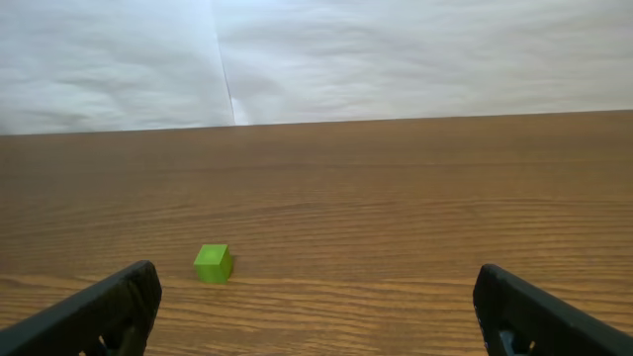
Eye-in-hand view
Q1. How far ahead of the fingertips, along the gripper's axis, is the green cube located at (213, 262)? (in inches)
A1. 5 in.

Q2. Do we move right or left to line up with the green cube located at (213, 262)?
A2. Left.

